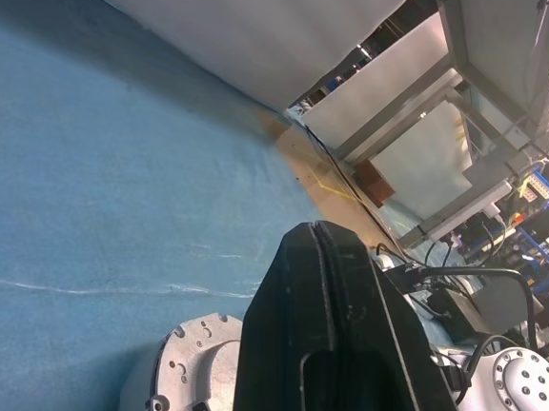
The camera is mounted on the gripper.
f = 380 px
Q: which of point column 541, row 114 and point column 295, row 207 does the camera see from farther away
A: point column 541, row 114
Q: From the camera's point of view, is point column 20, row 25 more than 20 cm away? Write 1 for yes and 0 for no.
A: 1
Q: Check whether the distance from the camera to point column 186, row 203 exceeds 60 cm. Write 1 for yes and 0 for no.
A: 0
Q: Roughly how far is point column 541, row 114 from point column 20, row 25 in the actual scene? Round it.
A: 85 cm
Q: Is point column 256, row 246 less than 30 cm away from where the picture was taken? Write 1 for yes and 0 for no.
A: 0
Q: What's the distance to point column 182, row 56 from the camera position? Round it.
A: 65 cm
